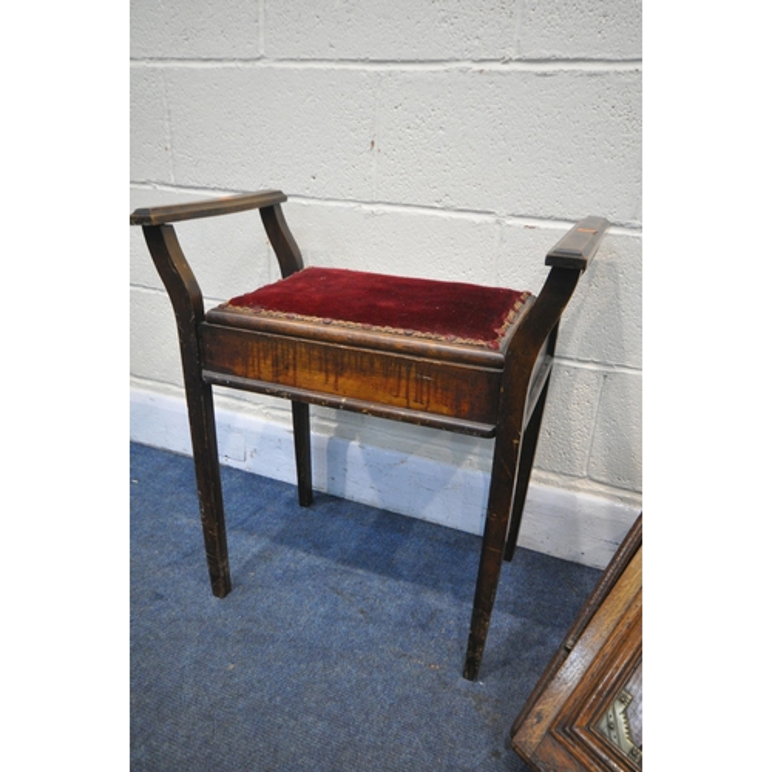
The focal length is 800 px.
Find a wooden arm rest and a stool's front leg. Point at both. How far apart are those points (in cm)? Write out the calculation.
Wooden arm rest: pixel (206, 207), depth ≈ 125.6 cm
Stool's front leg: pixel (195, 396), depth ≈ 129.5 cm
Offset in the image plane ≈ 29.8 cm
Depth offset = 129.5 − 125.6 = 3.9 cm
Total distance = √(offset in the image plane² + depth offset²) = √(29.8² + 3.9²) = 30.1 cm
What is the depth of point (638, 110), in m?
1.310
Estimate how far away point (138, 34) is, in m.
1.628
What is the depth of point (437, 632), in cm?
141.1
